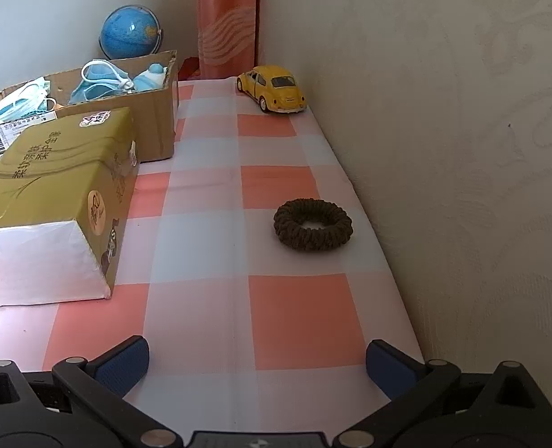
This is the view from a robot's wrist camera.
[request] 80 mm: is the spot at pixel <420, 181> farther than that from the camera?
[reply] Yes
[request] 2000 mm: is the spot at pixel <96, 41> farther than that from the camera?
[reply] No
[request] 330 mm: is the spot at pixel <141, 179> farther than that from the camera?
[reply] No
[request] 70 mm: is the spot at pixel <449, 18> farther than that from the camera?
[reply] Yes
